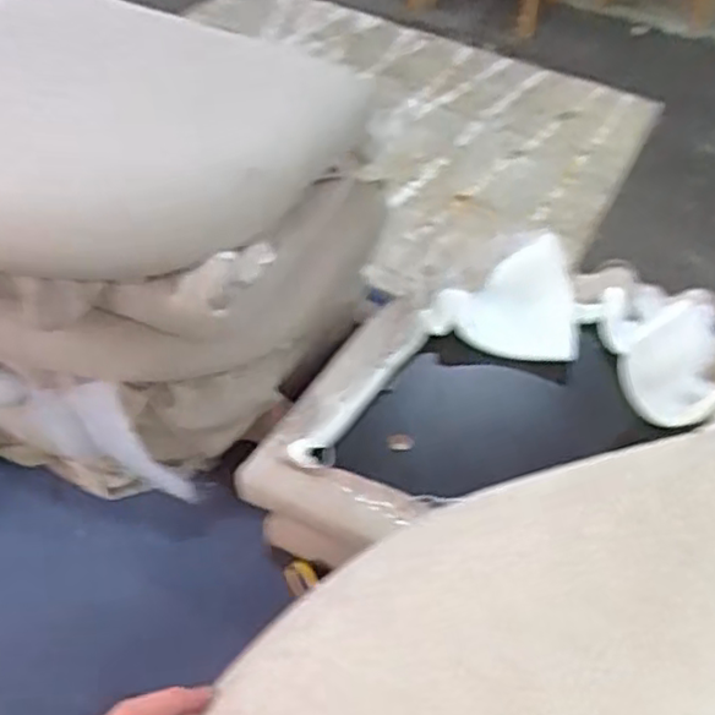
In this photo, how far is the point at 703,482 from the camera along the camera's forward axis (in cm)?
37.9

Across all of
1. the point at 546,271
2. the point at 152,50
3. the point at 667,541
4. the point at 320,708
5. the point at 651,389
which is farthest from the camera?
the point at 152,50

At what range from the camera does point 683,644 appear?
12.06 inches

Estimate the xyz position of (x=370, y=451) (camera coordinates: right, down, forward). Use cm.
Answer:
(1.3, 9.6, 81.2)

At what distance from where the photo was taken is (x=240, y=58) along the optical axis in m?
1.104

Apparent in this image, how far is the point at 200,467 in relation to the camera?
3.008 feet

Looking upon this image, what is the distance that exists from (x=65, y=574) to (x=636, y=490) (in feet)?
2.027

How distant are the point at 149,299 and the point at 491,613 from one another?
46.4 cm

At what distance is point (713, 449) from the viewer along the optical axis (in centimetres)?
40.2

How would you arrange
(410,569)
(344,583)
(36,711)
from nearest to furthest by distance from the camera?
(410,569)
(344,583)
(36,711)

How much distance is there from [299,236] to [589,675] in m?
0.603

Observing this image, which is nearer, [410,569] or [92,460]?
[410,569]

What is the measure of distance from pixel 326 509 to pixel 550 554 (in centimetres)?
37.3

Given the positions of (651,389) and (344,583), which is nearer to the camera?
(344,583)

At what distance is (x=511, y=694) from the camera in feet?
1.119

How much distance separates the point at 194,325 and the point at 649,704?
56.3 centimetres

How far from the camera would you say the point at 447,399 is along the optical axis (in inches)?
34.19

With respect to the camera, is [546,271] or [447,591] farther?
[546,271]

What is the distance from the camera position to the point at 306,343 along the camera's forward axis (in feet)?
3.273

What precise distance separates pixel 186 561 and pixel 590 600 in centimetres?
55.9

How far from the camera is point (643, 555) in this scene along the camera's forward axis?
36.2 cm

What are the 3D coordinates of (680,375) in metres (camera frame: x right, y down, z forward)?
(0.349, 0.020, 0.871)

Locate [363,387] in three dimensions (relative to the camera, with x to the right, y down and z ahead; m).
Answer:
(0.006, 0.033, 0.853)
